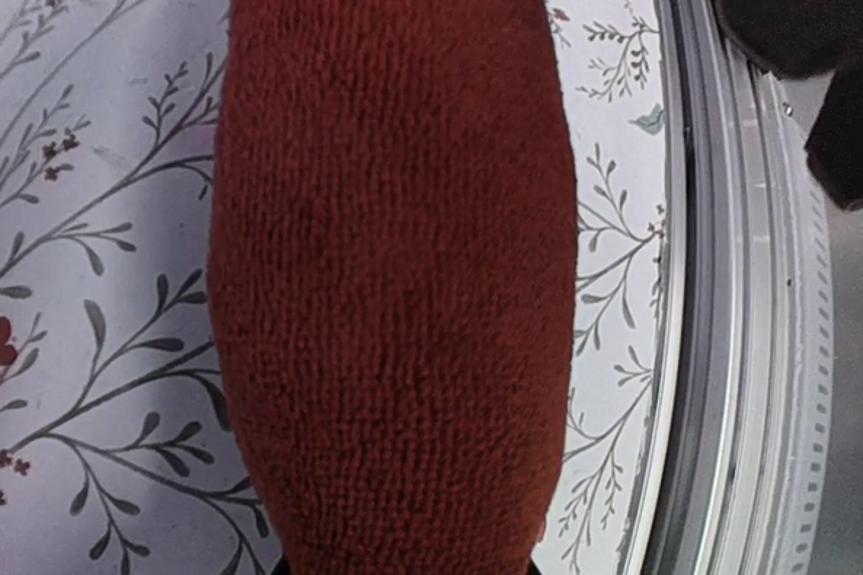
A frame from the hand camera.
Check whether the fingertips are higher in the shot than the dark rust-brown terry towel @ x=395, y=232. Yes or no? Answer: No
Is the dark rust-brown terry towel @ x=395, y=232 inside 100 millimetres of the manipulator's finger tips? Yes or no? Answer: Yes
